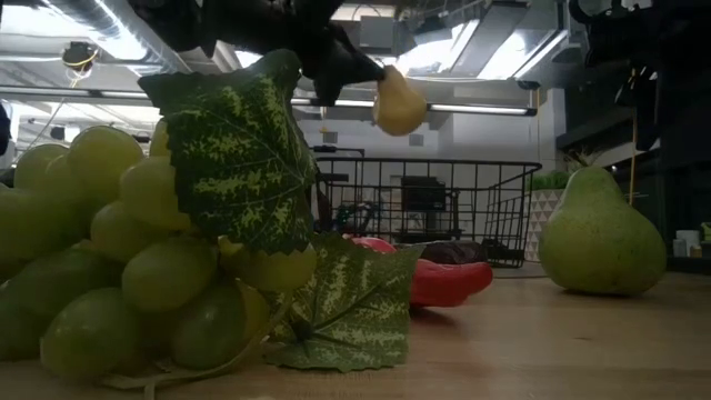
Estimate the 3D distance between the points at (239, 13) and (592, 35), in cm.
36.6
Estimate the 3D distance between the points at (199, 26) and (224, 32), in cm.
2.4
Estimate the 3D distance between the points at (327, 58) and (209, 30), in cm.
11.8
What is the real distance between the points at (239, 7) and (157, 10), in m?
0.08
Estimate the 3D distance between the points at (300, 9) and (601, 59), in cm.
33.8
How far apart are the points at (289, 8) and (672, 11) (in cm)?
35.1
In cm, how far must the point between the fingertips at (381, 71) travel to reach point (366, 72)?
2.9
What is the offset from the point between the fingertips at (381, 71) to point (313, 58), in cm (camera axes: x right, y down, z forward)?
-8.1, 0.7, -6.3
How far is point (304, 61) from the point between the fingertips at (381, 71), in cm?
11.0
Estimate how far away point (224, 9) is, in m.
0.36
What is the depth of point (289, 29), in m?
0.39
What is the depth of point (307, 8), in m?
0.38
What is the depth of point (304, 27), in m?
0.38
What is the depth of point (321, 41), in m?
0.40
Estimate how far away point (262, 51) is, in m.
0.40
